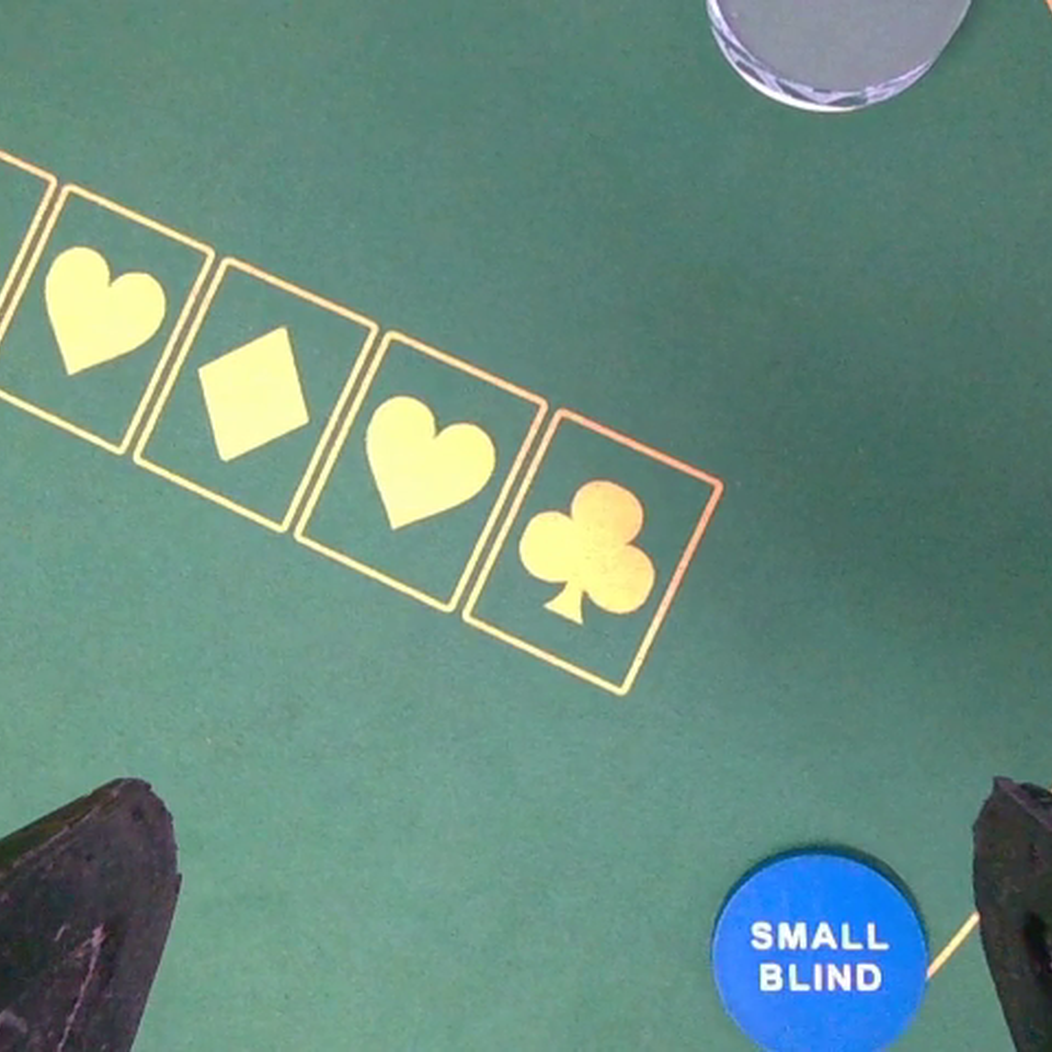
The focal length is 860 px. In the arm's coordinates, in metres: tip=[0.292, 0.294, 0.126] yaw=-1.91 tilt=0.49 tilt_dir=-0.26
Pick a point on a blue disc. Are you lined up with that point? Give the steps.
Blue disc: at (820, 958)
Where the gripper would land: (593, 695)
Gap right in the picture ≈ 0.052 m
Gap up in the picture ≈ -0.060 m
Picture right, in the arm's axes = (cos(yaw), sin(yaw)) = (cos(-1.91), sin(-1.91)) = (-0.333, -0.943)
Picture up, in the arm's axes = (-sin(yaw), cos(yaw)) = (0.943, -0.333)
Move = gap right × picture right + gap up × picture up = 0.052 × (-0.333, -0.943) + (-0.060) × (0.943, -0.333) = (-0.074, -0.029) m
New position = tip + move = (0.292, 0.294) + (-0.074, -0.029) = (0.218, 0.265) m
Distance to move = √((-0.074)² + (-0.029)²) = 0.079 m
Lined up (within 0.02 m)? 0.079 ≥ 0.02, so no
